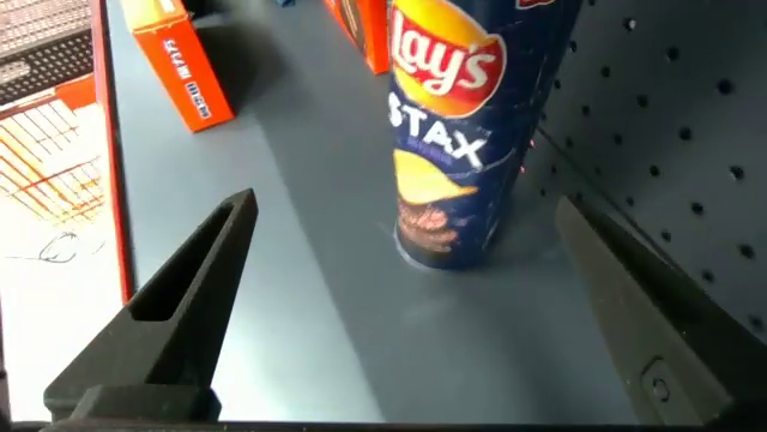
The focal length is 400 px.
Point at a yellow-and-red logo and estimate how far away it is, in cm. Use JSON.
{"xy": [446, 60], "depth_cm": 14.1}
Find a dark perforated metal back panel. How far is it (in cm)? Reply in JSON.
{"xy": [683, 108], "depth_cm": 17.5}
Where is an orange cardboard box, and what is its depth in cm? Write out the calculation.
Location: (180, 60)
Edge pixels: (155, 70), (202, 47)
Apparent size = sqrt((202 - 155)**2 + (70 - 47)**2) = 52 px
Real size ~ 4.0 cm
Distance = focal length * real size / apparent size = 400 * 4.0 / 52 = 30.8 cm
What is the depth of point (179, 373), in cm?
7.5
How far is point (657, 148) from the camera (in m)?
0.194
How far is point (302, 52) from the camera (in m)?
0.437
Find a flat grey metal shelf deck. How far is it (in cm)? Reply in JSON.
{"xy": [310, 324], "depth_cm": 26.8}
